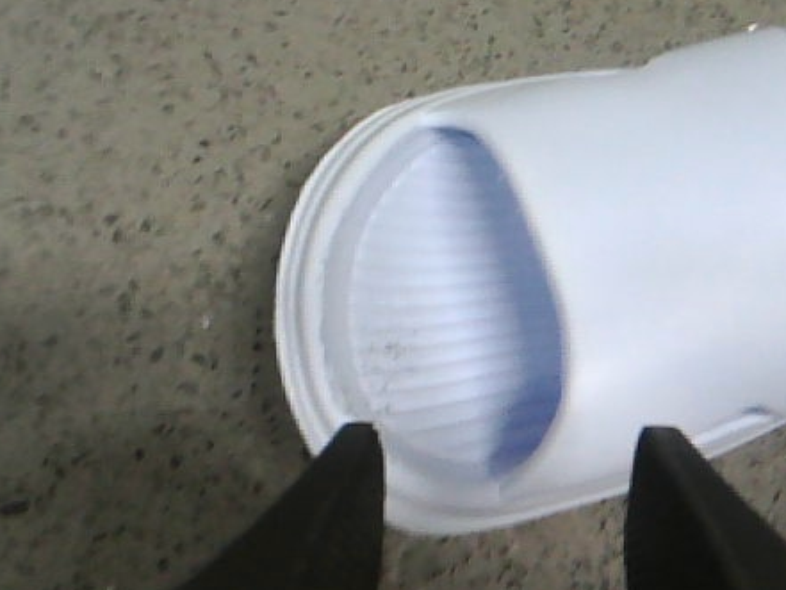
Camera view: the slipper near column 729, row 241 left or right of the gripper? right
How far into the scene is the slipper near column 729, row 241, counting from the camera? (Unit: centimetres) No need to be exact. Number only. 18
